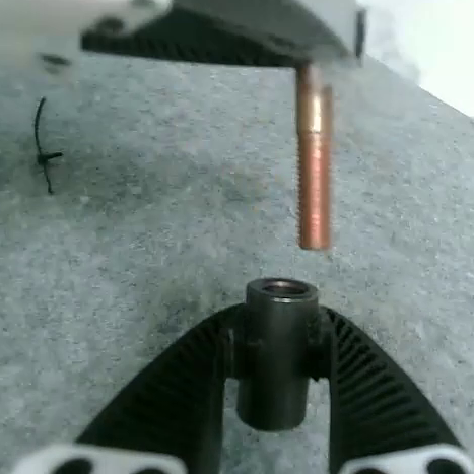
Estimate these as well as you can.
Q: I'm curious how long the copper bolt is.
A: Approximately 48 mm.
Q: What depth does the camera see the copper bolt at?
A: Approximately 122 mm.
